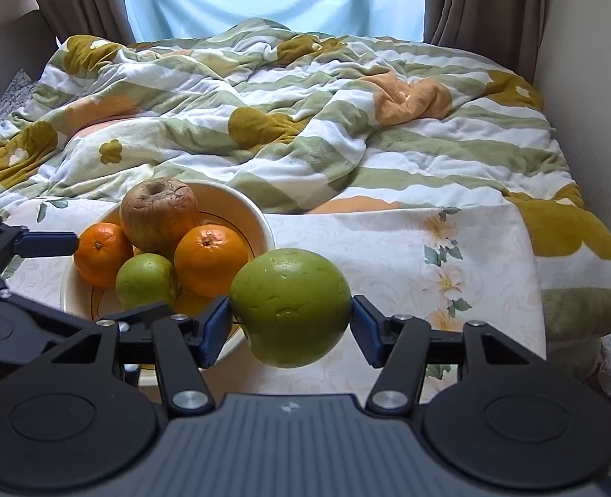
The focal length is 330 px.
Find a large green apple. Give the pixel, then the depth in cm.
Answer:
(291, 305), 11.6 cm

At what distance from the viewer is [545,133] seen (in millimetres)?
597

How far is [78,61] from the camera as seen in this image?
0.787 m

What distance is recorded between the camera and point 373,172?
608 mm

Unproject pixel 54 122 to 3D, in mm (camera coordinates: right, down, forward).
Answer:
(-725, -349, 731)

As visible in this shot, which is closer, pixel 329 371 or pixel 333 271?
pixel 333 271

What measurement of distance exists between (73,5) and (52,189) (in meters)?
0.981

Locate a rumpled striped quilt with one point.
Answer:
(284,114)

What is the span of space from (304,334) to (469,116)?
0.746 meters

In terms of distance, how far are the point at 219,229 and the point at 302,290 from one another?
0.491ft

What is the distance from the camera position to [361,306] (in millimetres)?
123

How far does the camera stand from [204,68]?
31.09 inches

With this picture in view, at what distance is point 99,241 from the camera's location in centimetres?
24.9

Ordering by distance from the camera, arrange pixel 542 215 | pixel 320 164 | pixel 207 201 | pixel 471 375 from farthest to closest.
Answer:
1. pixel 320 164
2. pixel 542 215
3. pixel 207 201
4. pixel 471 375

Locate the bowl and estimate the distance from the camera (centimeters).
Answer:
[259,219], 27.1 centimeters

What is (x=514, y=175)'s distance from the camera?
0.571 meters

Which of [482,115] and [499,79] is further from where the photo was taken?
[499,79]

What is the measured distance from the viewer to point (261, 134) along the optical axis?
0.637 meters

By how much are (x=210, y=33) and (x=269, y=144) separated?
103.8cm

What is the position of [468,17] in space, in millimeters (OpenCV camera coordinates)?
(588, -788, 879)
